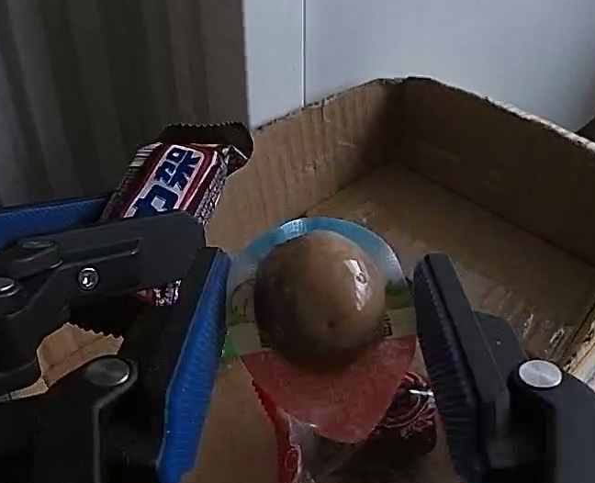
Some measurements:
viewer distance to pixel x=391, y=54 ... 12 inches
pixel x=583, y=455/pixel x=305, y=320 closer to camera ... pixel x=583, y=455
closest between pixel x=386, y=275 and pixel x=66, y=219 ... pixel x=386, y=275
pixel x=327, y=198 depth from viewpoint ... 12 inches
